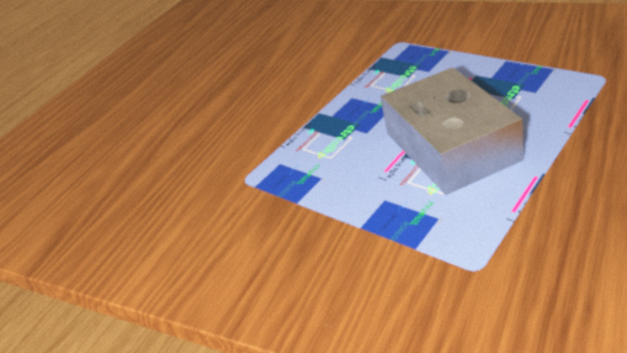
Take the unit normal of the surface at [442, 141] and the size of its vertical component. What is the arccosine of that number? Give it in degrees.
about 0 degrees
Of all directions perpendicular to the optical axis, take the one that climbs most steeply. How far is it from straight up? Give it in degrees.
about 38 degrees
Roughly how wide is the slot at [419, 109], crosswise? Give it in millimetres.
about 16 mm
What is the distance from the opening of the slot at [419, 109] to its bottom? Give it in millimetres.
about 16 mm
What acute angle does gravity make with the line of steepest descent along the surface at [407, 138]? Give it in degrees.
about 0 degrees
